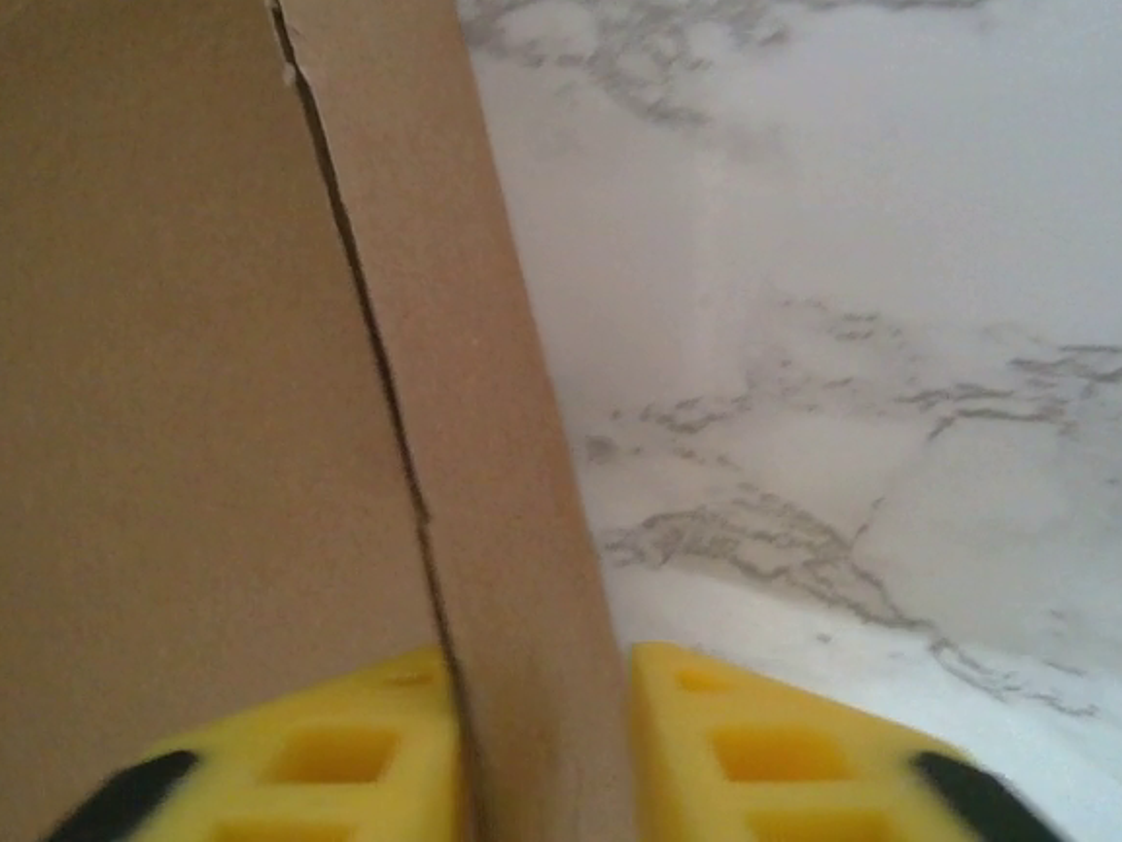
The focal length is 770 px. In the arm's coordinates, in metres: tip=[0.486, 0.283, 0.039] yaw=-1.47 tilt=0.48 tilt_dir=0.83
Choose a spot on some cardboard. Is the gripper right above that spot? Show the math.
Cardboard: at (224, 432)
Spot straight below the gripper: (601, 621)
Gap right in the image ≈ -0.065 m
Gap up in the image ≈ 0.025 m
Image right, in the arm's axes = (cos(yaw), sin(yaw)) = (cos(-1.47), sin(-1.47)) = (0.101, -0.995)
Image up, in the arm's axes = (-sin(yaw), cos(yaw)) = (0.995, 0.101)
Move = gap right × image right + gap up × image up = -0.065 × (0.101, -0.995) + 0.025 × (0.995, 0.101) = (0.018, 0.067) m
Target = tip + move = (0.486, 0.283) + (0.018, 0.067) = (0.504, 0.350) m
Distance to move = √(0.018² + 0.067²) = 0.069 m
Lined up (within 0.02 m)? 0.069 ≥ 0.02, so no
